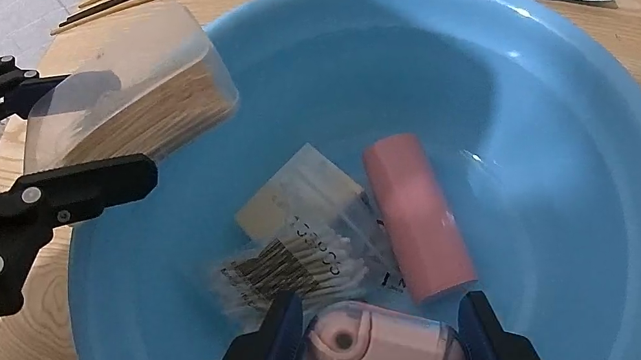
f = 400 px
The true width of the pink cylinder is three centimetres.
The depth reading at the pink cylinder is eighteen centimetres.
